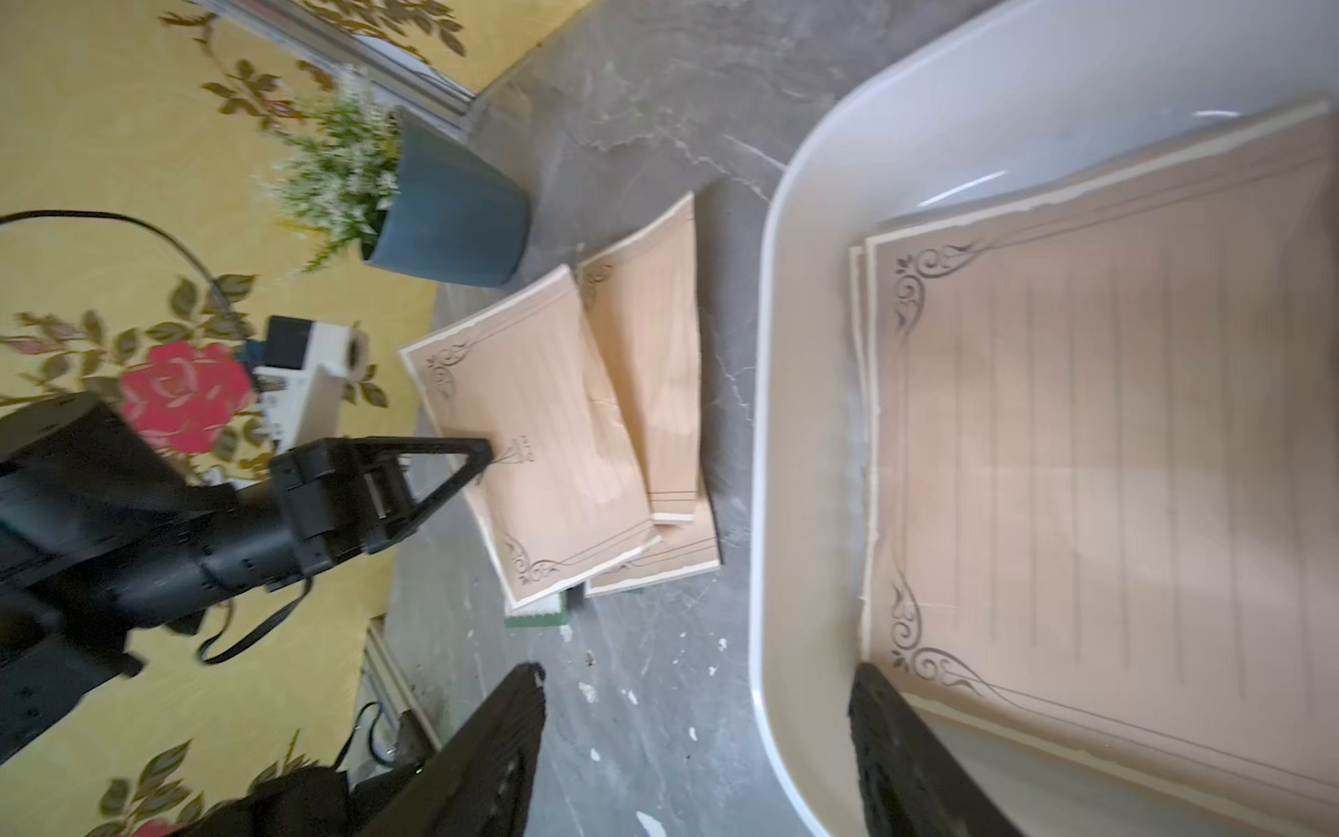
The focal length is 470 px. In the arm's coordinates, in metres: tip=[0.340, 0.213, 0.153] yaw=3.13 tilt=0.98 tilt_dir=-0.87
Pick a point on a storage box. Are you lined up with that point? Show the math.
Storage box: pixel (768, 434)
Where the gripper would land if lowered vertically: (925, 612)
Offset right in the picture ≈ -0.031 m
Offset up in the picture ≈ 0.064 m
Picture right, in the arm's axes = (cos(yaw), sin(yaw)) = (cos(3.13), sin(3.13)) = (-1.000, 0.012)
Picture up, in the arm's axes = (-sin(yaw), cos(yaw)) = (-0.012, -1.000)
Move = offset right * picture right + offset up * picture up = -0.031 * (-1.000, 0.012) + 0.064 * (-0.012, -1.000) = (0.030, -0.064) m
Target = tip + move = (0.340, 0.213) + (0.030, -0.064) = (0.370, 0.149) m
Distance to move = sqrt(0.030^2 + (-0.064)^2) = 0.071 m
Lined up (within 0.02 m)? 0.071 >= 0.02, so no
